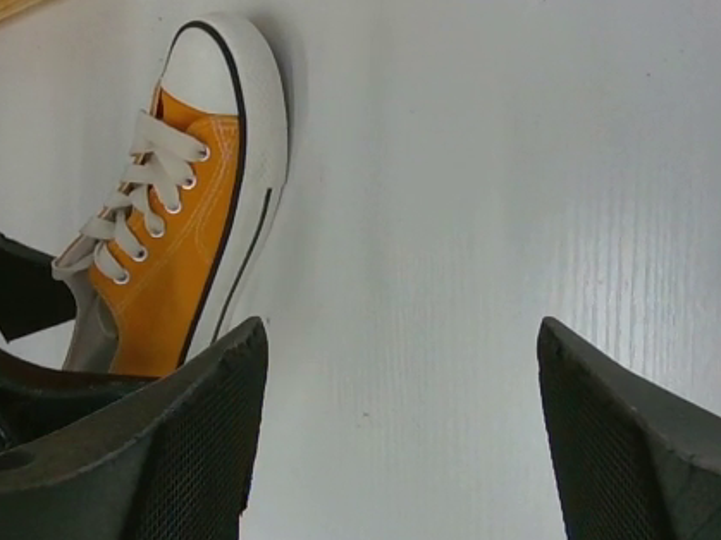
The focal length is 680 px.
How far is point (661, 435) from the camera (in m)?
0.082
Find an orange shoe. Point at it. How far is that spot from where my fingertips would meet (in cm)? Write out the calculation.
Where the fingertips would meet: pixel (399, 333), depth ≈ 14.9 cm
Orange shoe: pixel (157, 267), depth ≈ 36.0 cm
Forward = object depth − fingertip depth = 36.0 − 14.9 = 21.1 cm
Right of the fingertips ≈ -13.2 cm
Down from the fingertips ≈ -0.6 cm
Distance = √(forward² + right² + down²) = √(21.1² + (-13.2)² + (-0.6)²) = 24.9 cm
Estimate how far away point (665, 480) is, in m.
0.074
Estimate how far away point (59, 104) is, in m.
0.523
